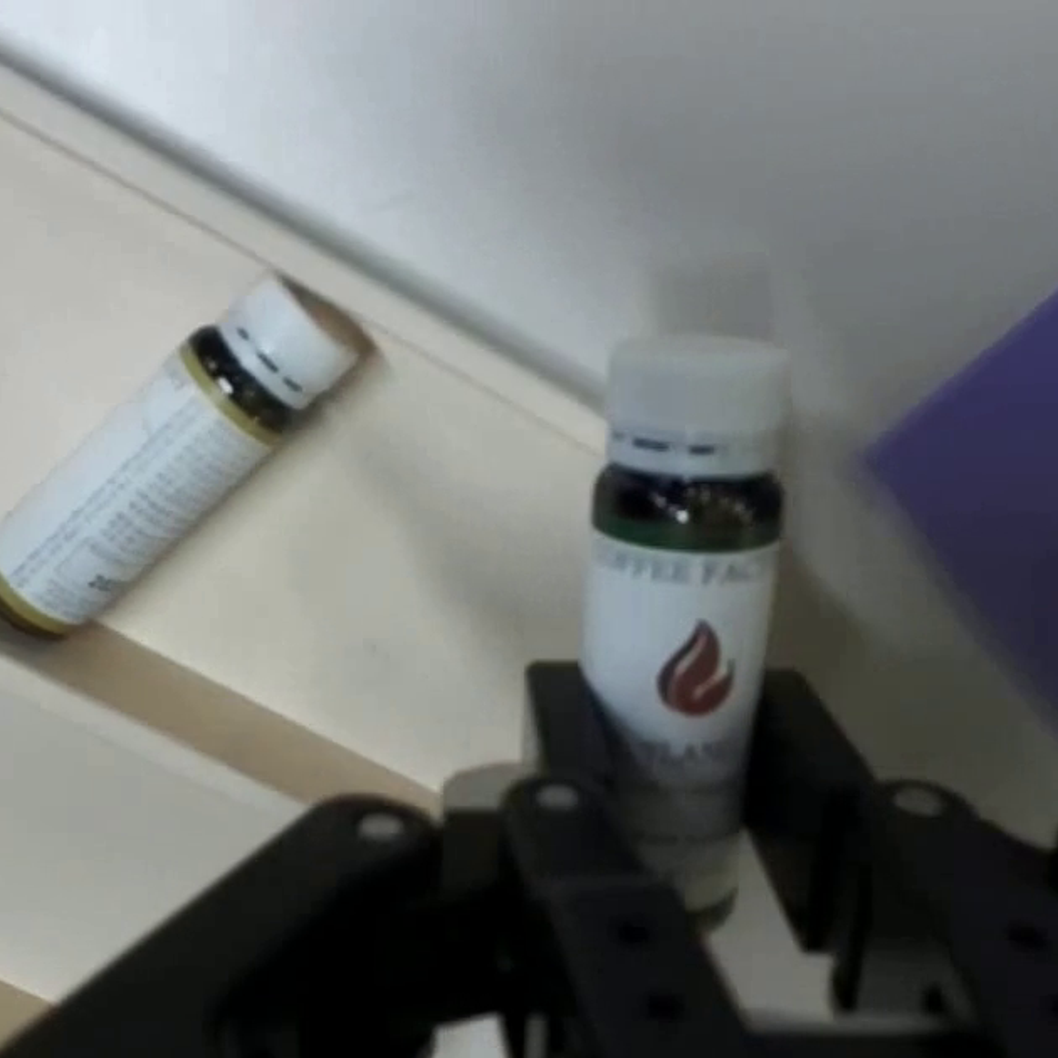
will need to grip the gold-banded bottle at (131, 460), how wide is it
0.025 m
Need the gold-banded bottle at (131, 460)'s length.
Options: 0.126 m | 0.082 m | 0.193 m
0.082 m
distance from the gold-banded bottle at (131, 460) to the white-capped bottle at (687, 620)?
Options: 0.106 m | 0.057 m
0.106 m
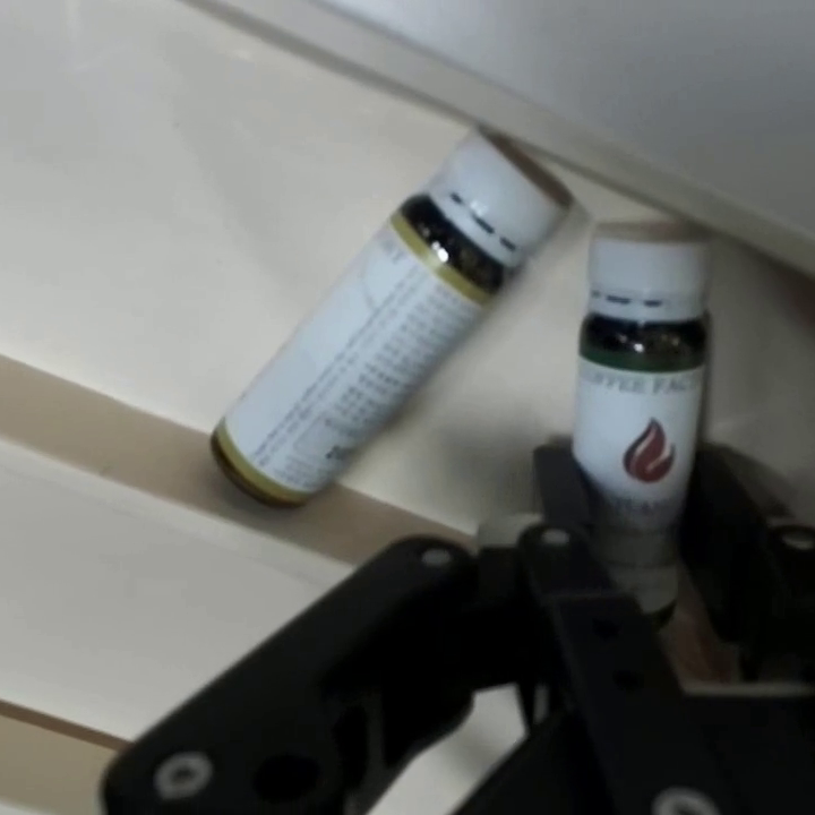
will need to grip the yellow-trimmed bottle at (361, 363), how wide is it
0.025 m
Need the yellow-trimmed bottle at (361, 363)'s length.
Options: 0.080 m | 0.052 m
0.080 m
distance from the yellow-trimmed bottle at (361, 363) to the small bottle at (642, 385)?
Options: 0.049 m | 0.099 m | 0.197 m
0.049 m
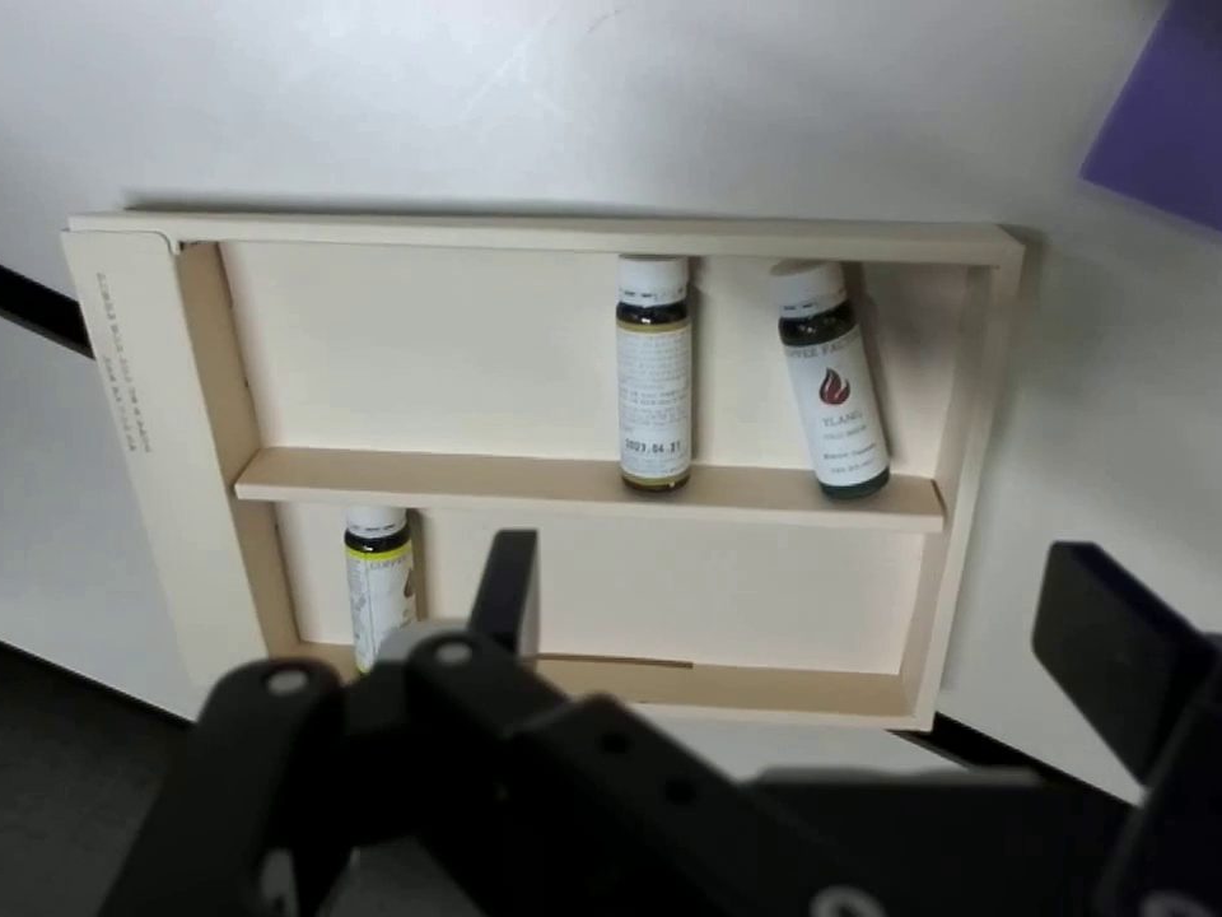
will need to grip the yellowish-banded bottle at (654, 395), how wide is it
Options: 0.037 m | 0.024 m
0.024 m
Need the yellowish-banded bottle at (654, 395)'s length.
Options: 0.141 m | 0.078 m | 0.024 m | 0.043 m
0.078 m
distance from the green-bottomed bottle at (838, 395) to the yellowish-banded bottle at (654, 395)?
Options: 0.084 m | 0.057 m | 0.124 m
0.057 m
